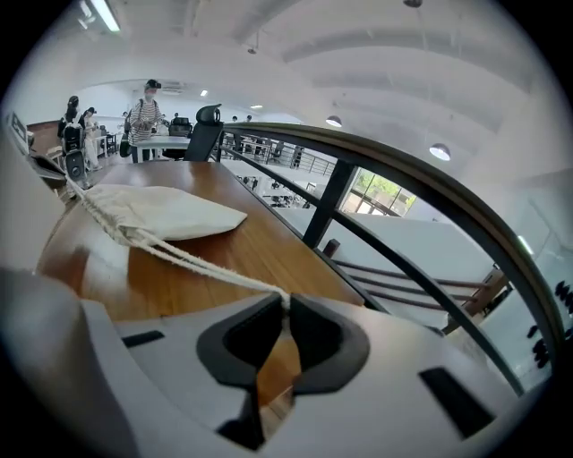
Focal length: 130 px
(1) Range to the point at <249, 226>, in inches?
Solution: About 12.7 inches from the camera.
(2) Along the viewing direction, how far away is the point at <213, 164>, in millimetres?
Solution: It's about 712 millimetres away.
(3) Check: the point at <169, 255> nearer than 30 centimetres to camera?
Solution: yes
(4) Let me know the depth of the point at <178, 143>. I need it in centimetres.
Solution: Somewhere near 115.9 centimetres.
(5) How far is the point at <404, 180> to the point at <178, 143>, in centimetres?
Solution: Somewhere around 194.6 centimetres.
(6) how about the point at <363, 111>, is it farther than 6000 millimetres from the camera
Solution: no
